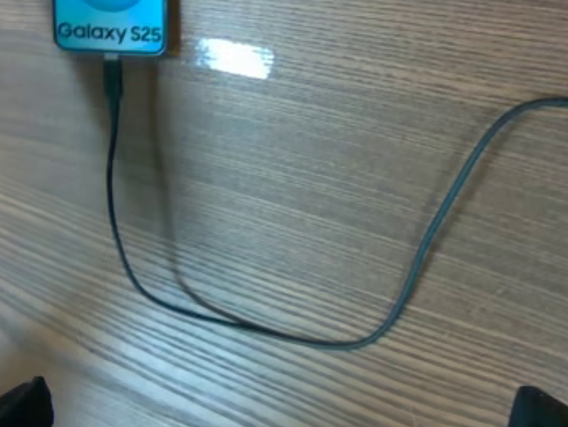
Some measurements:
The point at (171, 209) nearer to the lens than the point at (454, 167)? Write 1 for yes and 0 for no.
0

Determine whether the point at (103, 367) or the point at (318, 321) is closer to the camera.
The point at (318, 321).

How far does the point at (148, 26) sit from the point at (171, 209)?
0.121 metres.

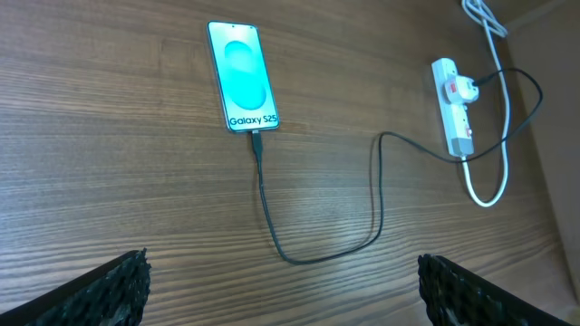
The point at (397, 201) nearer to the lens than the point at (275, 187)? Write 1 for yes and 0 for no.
0

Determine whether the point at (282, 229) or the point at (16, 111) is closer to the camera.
The point at (16, 111).

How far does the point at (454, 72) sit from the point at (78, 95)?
0.642 metres.

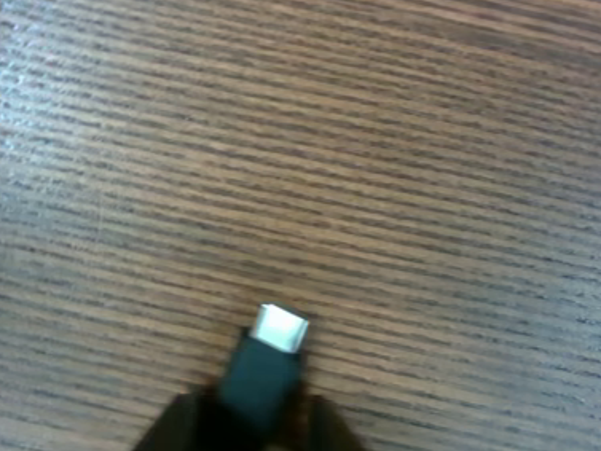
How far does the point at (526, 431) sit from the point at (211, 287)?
0.066 metres.

